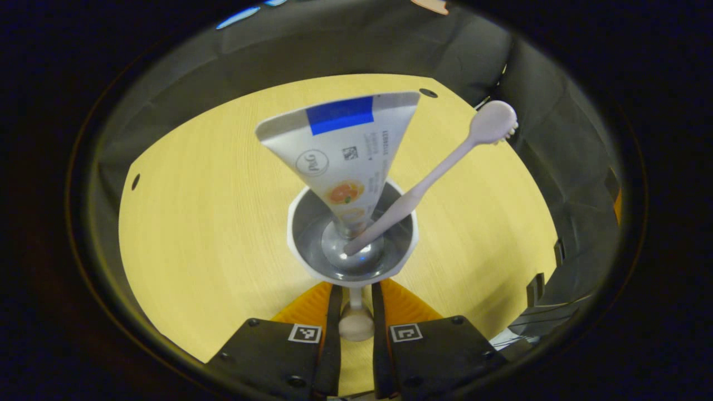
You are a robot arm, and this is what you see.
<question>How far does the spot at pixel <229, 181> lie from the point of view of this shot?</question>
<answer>About 238 mm.</answer>
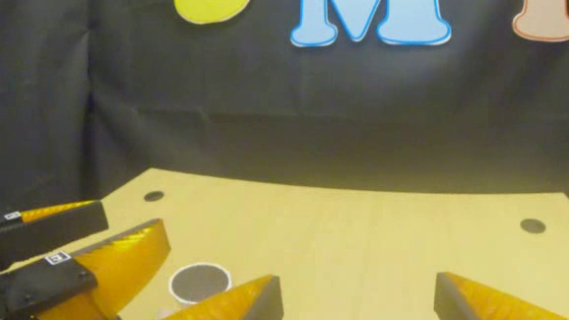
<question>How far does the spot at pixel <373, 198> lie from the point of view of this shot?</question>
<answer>About 658 mm.</answer>
